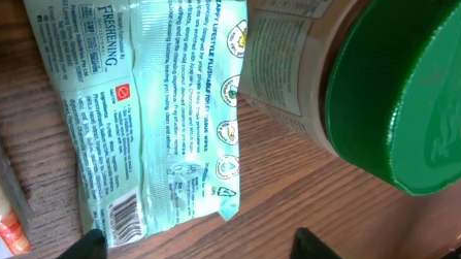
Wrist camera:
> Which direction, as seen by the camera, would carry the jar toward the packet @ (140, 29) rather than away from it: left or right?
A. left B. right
A.
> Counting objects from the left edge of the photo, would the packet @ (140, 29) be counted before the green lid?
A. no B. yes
B.
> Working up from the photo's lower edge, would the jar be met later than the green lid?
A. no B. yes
B.
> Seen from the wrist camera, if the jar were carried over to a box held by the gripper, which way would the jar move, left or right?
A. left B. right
A.
